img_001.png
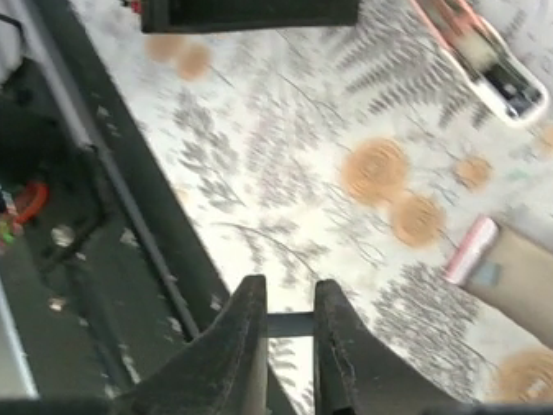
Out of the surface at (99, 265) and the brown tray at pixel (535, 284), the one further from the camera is the surface at (99, 265).
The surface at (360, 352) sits 0.097 m from the camera.
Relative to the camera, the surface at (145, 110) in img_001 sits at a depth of 0.478 m.
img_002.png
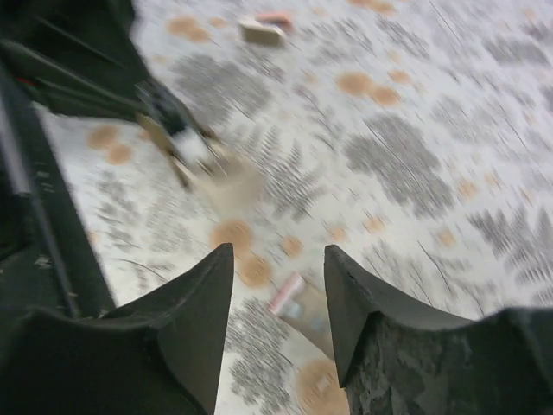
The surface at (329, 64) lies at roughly 0.421 m from the camera.
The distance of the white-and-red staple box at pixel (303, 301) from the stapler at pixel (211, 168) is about 0.158 m.
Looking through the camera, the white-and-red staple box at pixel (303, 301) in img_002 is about 0.278 m away.
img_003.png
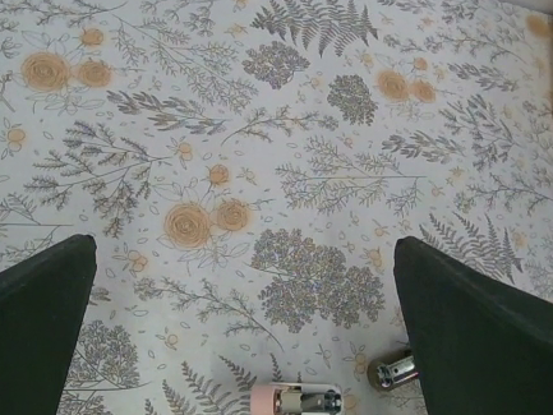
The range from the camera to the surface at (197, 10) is 0.492 m.
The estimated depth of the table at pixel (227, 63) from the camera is 0.485 m.
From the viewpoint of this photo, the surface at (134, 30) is 0.459 m away.
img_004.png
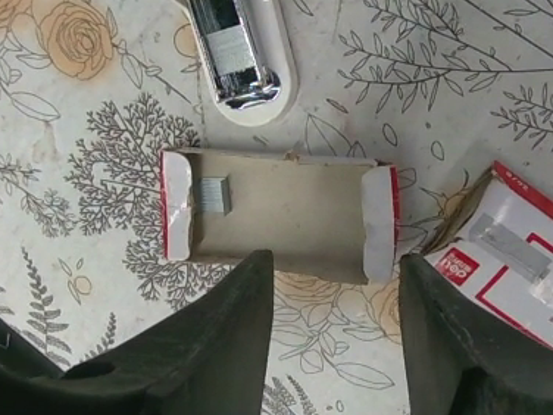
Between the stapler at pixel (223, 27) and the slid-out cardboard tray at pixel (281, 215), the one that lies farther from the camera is the slid-out cardboard tray.
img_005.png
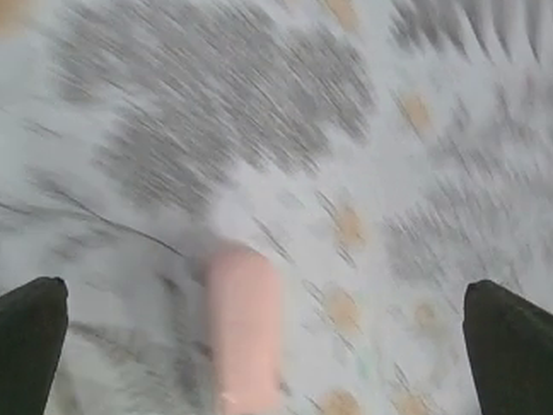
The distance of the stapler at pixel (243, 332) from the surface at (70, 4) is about 0.135 m.
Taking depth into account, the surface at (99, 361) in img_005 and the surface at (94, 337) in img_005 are 0.009 m apart.
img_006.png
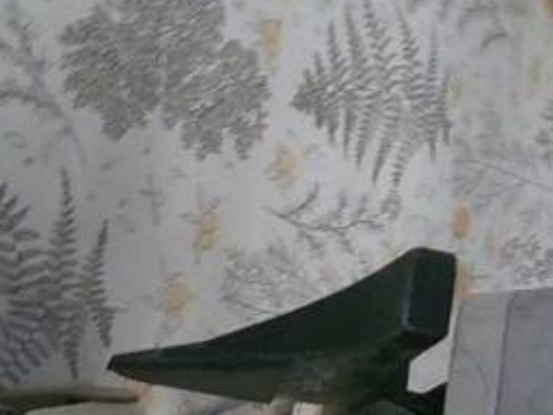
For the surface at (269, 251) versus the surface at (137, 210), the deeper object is the surface at (269, 251).
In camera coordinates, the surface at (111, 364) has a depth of 0.266 m.
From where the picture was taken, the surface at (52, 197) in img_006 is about 0.298 m away.
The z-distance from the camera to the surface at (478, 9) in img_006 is 0.565 m.
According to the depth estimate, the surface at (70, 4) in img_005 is 0.244 m from the camera.
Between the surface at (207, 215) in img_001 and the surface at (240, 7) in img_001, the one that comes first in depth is the surface at (240, 7) in img_001.
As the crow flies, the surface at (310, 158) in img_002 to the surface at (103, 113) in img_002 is 0.204 m.
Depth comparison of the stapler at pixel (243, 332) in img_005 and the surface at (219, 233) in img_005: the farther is the surface at (219, 233) in img_005.
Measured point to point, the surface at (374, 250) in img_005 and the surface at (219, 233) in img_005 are 0.070 m apart.
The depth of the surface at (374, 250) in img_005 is 0.288 m.
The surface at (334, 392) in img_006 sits 0.243 m from the camera.
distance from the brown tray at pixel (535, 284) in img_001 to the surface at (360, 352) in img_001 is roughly 0.232 m
